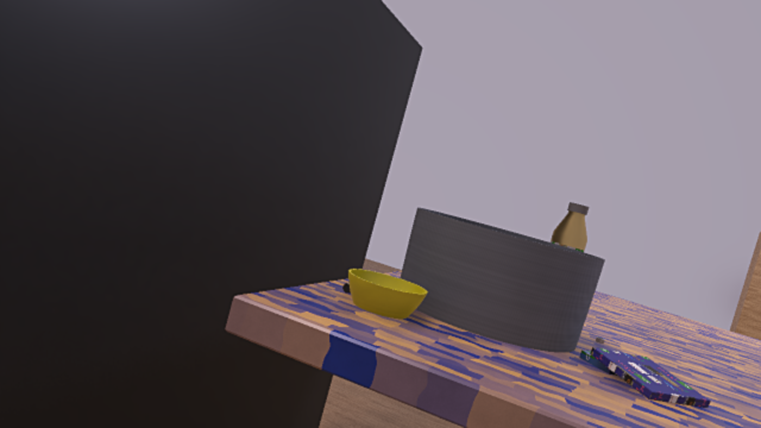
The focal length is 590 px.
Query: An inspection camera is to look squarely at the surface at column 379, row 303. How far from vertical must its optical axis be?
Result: 64 degrees
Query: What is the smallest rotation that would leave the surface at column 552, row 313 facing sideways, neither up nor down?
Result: 2 degrees
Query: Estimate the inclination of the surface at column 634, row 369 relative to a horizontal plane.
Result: 8 degrees
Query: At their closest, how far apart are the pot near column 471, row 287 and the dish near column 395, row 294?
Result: 18 mm
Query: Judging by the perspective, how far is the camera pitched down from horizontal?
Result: 3 degrees
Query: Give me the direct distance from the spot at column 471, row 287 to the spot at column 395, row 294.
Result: 86 mm
